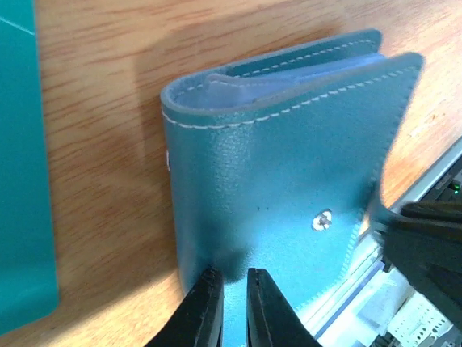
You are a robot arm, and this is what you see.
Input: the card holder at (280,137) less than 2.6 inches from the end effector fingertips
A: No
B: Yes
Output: B: Yes
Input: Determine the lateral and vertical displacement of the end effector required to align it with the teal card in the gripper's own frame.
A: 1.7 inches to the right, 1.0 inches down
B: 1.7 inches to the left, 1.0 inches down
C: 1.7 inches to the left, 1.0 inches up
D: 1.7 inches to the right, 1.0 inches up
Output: C: 1.7 inches to the left, 1.0 inches up
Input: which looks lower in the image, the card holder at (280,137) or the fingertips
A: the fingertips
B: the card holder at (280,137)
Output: A: the fingertips
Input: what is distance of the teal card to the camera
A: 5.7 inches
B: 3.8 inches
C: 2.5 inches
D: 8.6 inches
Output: C: 2.5 inches
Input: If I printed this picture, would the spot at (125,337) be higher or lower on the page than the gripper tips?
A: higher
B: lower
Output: B: lower
